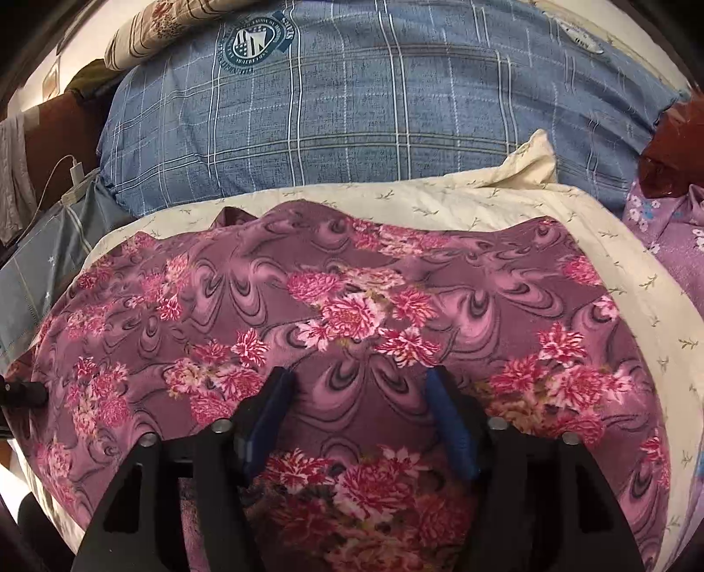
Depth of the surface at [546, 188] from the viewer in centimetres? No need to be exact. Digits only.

26

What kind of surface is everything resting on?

A bed, by the look of it

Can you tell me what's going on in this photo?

A two-jawed gripper is held over a purple fabric with pink flowers, which is spread out on a cream sheet in front of a blue plaid pillow.

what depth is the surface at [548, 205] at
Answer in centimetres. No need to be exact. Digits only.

24

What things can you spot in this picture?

Floral fabric, a blue plaid pillow, a cream sheet, gripper jaws

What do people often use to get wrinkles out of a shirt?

An iron

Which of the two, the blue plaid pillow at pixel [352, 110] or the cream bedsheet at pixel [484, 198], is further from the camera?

blue plaid pillow

